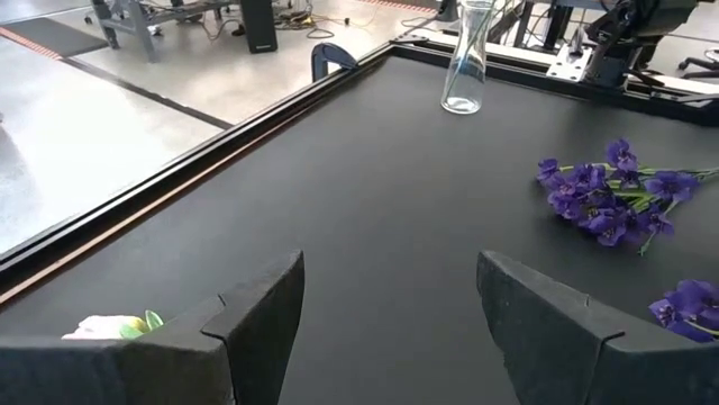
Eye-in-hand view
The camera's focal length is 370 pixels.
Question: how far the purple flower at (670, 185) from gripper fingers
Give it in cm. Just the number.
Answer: 34

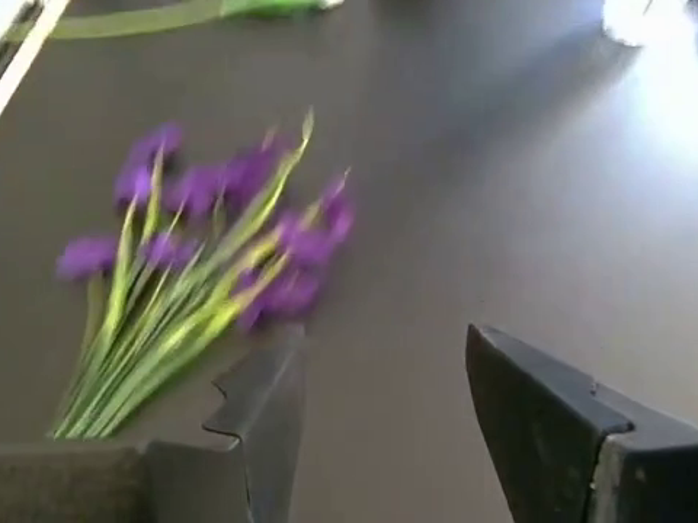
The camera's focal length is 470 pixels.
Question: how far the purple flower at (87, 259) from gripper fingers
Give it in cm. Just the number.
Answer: 25

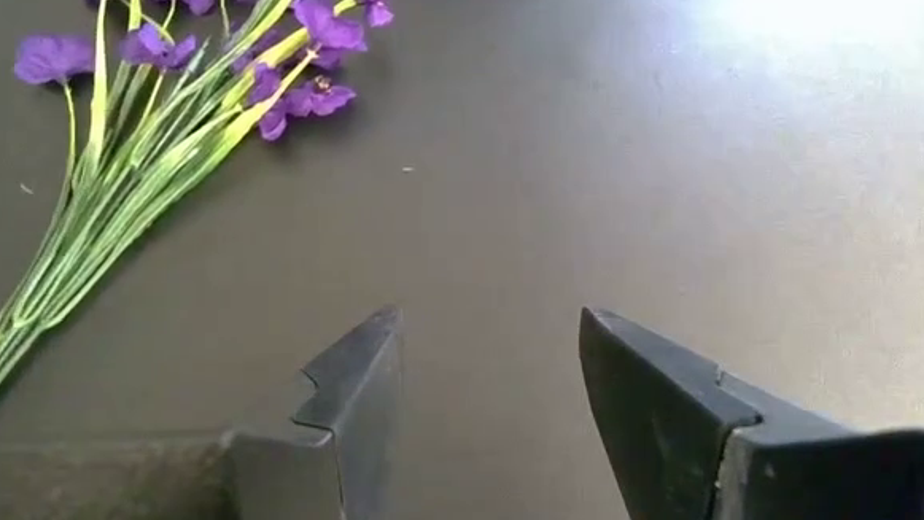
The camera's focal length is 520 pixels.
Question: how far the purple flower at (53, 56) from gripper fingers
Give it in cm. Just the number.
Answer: 26

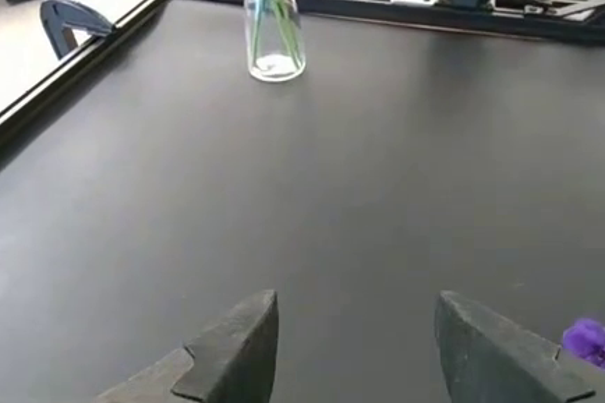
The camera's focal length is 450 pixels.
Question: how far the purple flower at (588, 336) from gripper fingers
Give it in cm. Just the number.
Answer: 17

